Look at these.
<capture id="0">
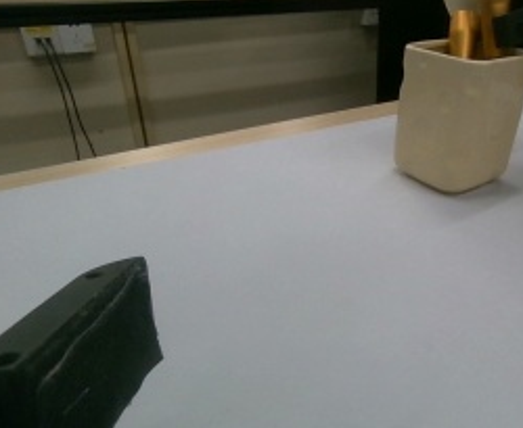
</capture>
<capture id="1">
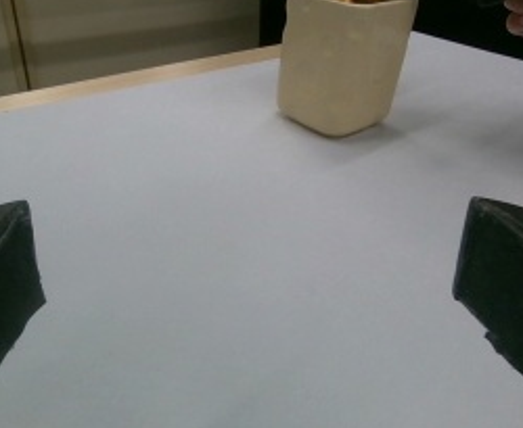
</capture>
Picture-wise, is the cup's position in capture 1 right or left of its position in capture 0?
Left
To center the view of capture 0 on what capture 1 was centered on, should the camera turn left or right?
Right
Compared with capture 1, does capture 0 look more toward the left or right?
Left
